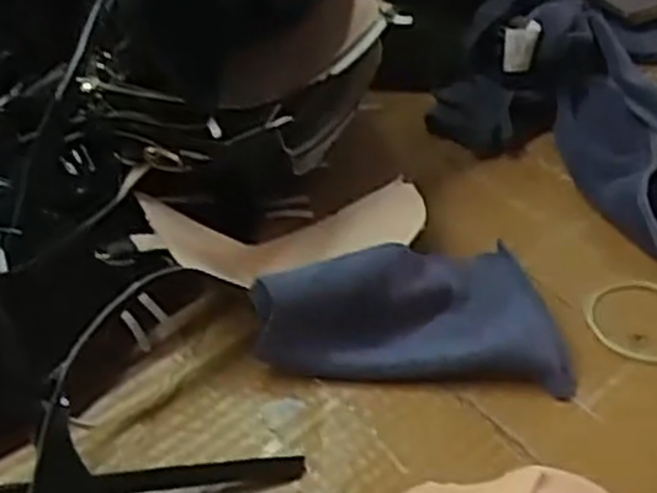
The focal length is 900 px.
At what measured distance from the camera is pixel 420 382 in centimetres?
41.9

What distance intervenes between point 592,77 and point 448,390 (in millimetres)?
241

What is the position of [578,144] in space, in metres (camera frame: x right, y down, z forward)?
(0.149, -0.060, 0.535)

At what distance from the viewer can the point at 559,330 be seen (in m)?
0.431

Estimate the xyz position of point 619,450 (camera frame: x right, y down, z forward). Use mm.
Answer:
(126, 89, 392)

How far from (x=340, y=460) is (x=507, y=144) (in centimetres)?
24.5

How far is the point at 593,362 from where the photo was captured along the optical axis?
1.382 ft

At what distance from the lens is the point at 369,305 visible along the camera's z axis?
419 millimetres

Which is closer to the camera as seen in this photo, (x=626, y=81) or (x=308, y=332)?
(x=308, y=332)

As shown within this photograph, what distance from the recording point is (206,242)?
1.522 feet

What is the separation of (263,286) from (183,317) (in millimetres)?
58

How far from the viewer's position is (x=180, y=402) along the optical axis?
41.7 centimetres

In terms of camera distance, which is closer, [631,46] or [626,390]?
[626,390]

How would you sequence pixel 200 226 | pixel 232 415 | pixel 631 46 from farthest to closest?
1. pixel 631 46
2. pixel 200 226
3. pixel 232 415

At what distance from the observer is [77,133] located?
0.458m

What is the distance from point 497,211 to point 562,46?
0.394 feet

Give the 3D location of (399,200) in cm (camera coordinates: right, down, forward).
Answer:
(3.8, -2.4, 47.7)

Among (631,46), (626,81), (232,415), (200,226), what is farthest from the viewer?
(631,46)

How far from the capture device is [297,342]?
1.367 feet

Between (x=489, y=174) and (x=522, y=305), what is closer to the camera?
(x=522, y=305)

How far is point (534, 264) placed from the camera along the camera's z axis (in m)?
0.471

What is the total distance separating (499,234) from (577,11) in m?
0.173

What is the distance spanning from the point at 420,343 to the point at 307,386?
0.187ft
